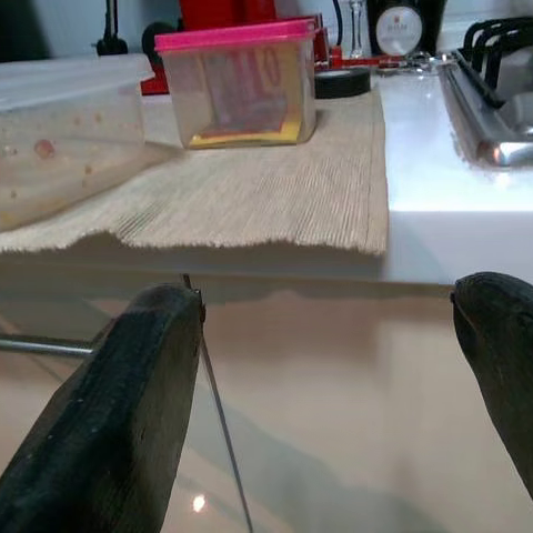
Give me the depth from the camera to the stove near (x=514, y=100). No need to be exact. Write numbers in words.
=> ten inches
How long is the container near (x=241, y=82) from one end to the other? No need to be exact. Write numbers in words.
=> four inches
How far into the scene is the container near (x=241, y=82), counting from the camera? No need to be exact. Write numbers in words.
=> eleven inches
